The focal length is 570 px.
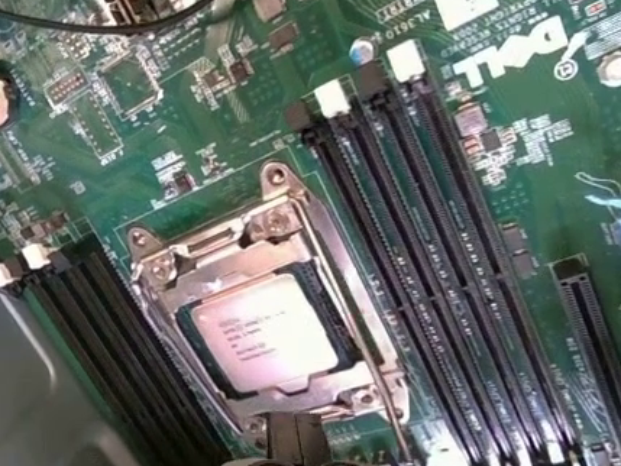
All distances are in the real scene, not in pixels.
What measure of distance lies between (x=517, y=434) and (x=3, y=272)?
189mm

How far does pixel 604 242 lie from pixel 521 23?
6.6 cm

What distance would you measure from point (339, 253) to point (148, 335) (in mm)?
82

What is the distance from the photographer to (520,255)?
17.5cm

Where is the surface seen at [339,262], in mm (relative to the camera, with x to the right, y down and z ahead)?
(9, 10, 185)

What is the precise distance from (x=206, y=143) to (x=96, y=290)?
0.07 metres

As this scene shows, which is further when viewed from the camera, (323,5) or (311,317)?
(311,317)

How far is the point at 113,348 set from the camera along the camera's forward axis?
0.22 meters

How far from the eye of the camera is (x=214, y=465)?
23.0 cm

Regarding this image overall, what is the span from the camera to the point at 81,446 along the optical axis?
0.22 metres

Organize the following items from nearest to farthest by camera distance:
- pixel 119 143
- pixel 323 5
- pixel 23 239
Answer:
pixel 323 5, pixel 119 143, pixel 23 239

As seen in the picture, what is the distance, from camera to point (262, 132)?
17.7 cm

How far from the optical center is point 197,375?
21.3cm

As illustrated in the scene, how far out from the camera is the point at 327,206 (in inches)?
7.15

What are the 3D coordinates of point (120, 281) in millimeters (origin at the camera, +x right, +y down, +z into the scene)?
(-71, 18, 207)

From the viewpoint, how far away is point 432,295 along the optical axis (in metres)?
0.18

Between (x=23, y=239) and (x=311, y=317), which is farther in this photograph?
(x=23, y=239)
